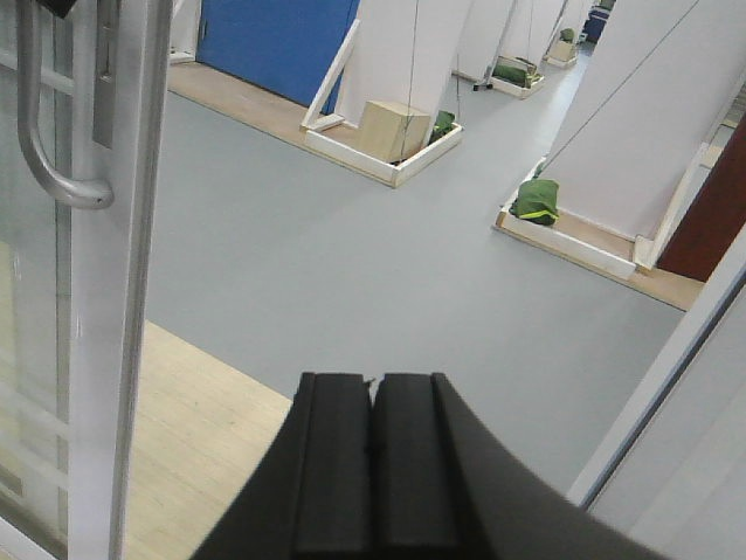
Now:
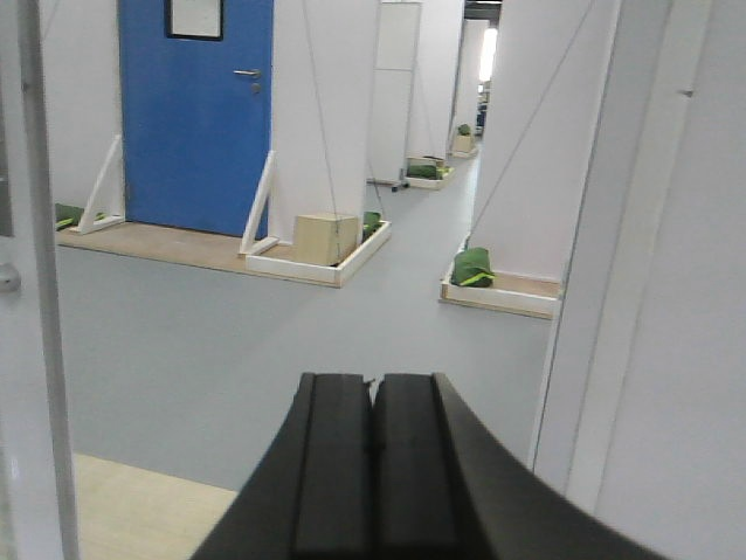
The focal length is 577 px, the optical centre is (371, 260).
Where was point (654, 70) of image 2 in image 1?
out of view
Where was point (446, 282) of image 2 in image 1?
[505, 210]
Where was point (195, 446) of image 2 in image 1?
[219, 322]
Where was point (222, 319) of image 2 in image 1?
[270, 195]
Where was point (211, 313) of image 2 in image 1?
[260, 185]
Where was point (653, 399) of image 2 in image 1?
[742, 526]
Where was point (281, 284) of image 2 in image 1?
[336, 170]
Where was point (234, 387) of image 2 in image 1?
[268, 271]
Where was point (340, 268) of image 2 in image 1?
[400, 167]
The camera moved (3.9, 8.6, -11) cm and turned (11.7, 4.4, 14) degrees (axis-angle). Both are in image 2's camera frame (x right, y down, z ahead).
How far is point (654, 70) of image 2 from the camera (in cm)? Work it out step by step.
Match in image 1: out of view, so can't triangulate
Depth by eye ~ 43.5 cm
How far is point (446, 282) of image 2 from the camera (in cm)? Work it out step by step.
Match in image 1: (505, 210)
Lens distortion: small
Without the rotation = (505, 210) rotated by (-11.7, -4.4, -14) degrees = (458, 302)
Disparity in y = 302 - 282 = 20 px
Pixels from centre = 302 - 260 = 42 px
Depth = (focal length * move down - pixels from centre * move ahead) / disparity = (577 * 8.6 - 42 * (-11)) / 20 = (4962.2 - (-462)) / 20 = 5424.2 / 20 = 271.2 cm
